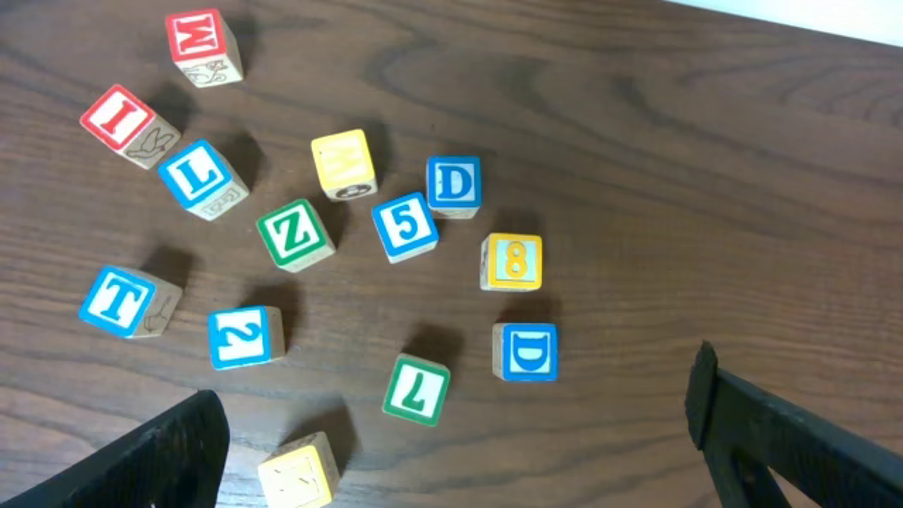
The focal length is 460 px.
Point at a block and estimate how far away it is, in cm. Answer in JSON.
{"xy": [120, 120], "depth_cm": 24.9}
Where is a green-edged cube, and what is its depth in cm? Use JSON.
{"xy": [421, 378], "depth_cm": 24.5}
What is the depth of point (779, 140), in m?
0.324
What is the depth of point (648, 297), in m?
0.297
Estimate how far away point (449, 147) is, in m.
0.298
